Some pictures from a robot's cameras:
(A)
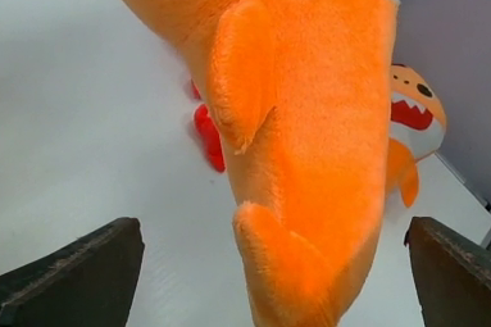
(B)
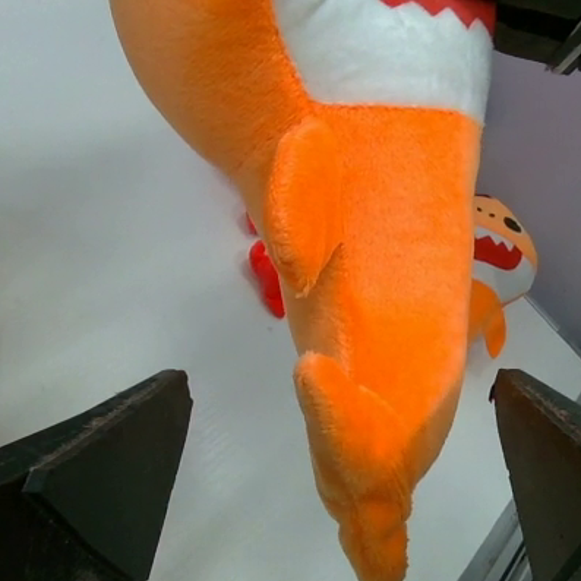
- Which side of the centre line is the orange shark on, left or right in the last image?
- right
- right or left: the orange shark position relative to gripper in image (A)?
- right
